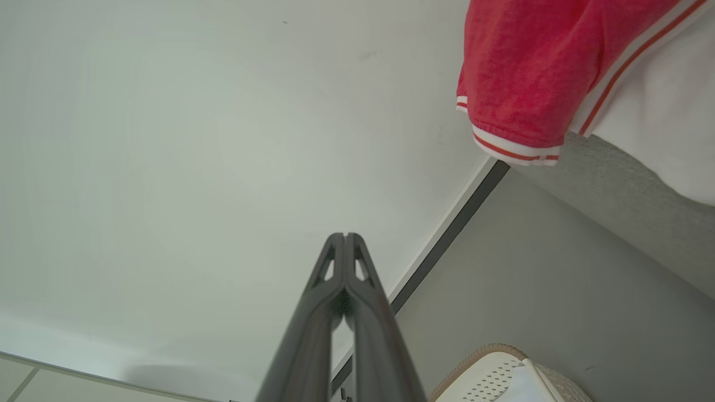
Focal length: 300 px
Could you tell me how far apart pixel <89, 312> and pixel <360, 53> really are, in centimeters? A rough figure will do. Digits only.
101

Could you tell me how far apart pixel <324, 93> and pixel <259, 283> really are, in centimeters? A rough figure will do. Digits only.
53

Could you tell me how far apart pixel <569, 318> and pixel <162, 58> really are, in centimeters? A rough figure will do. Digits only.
86

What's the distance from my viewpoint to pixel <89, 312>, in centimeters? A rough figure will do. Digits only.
79

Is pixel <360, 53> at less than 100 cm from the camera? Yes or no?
Yes.

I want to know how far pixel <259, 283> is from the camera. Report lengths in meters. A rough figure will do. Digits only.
0.81

